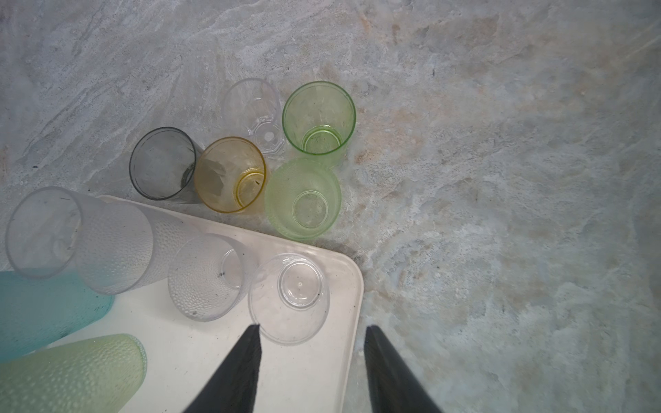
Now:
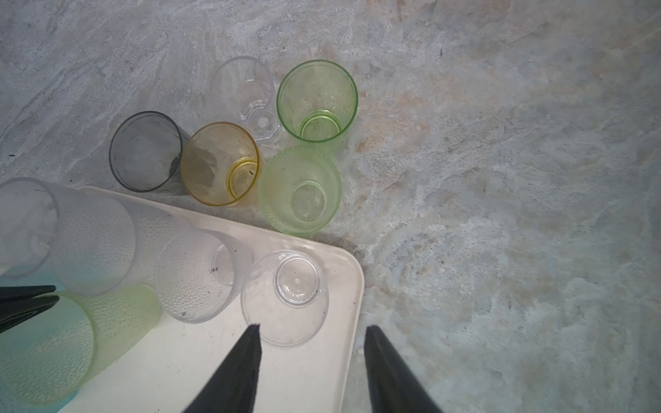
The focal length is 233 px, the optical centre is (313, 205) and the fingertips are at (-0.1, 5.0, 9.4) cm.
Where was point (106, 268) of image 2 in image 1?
[122, 271]
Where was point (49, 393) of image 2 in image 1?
[66, 393]
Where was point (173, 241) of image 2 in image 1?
[186, 245]
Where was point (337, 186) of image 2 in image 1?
[337, 195]
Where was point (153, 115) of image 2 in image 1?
[170, 131]
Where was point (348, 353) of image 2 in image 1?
[349, 356]
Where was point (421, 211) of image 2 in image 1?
[417, 218]
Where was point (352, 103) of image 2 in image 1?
[351, 119]
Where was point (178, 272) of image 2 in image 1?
[189, 275]
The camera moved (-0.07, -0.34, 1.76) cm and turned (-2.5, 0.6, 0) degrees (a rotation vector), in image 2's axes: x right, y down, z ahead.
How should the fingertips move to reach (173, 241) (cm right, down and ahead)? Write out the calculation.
Match in image 1: (186, 245)
Lens distortion: small
With the camera's turn undone = (186, 245) rotated by (2.5, -0.6, 0) degrees = (184, 235)
Parallax in x = 184 − 173 = 11 px
Pixels from centre = 184 − 313 = -129 px
Depth = (focal length × move right − pixels from centre × move ahead) / parallax = (233 × (-0.07) − (-129) × 1.76) / 11 = (-16.31 − (-227.04)) / 11 = 210.73 / 11 = 19.2 cm
Right of the camera ≈ -11.5 cm
Down from the camera ≈ 2.7 cm
Offset = (right, down, depth) − fingertips = (-11.5, 2.7, 19.2) − (-0.1, 5.0, 9.4) = (-11.4, -2.3, 9.8) cm
If I closed now, would that point be between the fingertips? no
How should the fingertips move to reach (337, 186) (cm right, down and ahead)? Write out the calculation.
Match in image 1: (337, 195)
Lens distortion: small
With the camera's turn undone = (337, 195) rotated by (2.5, -0.6, 0) degrees = (335, 185)
Parallax in x = 335 − 337 = -2 px, too small to triangulate
Depth ≈ 19.9 cm
Right of the camera = (x − centre x) × depth / focal length = (337 − 313) × 19.9 / 233 = 2.0 cm
Down from the camera = (y − centre y) × depth / focal length = (186 − 205) × 19.9 / 233 = -1.6 cm
Offset = (right, down, depth) − fingertips = (2.0, -1.6, 19.9) − (-0.1, 5.0, 9.4) = (2.1, -6.6, 10.5) cm
If I closed now, would that point be between the fingertips? no
